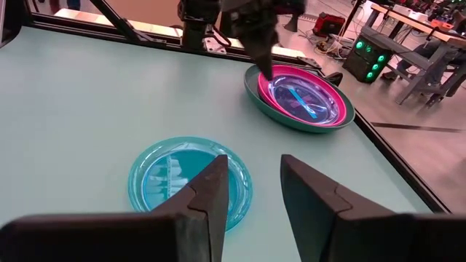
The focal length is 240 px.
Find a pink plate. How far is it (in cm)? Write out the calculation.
Pixel: (321, 113)
Endpoints: (258, 77), (345, 114)
Size in pixels = sqrt((345 - 258)^2 + (114 - 77)^2) = 95 px
Actual size: about 19.6 cm
Distance = focal length * actual size / size in pixels = 240 * 19.6 / 95 = 49.5 cm
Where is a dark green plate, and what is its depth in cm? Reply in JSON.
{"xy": [251, 75], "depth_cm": 53.8}
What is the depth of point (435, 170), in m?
2.189
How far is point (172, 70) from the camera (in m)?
0.516
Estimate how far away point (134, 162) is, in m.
0.310
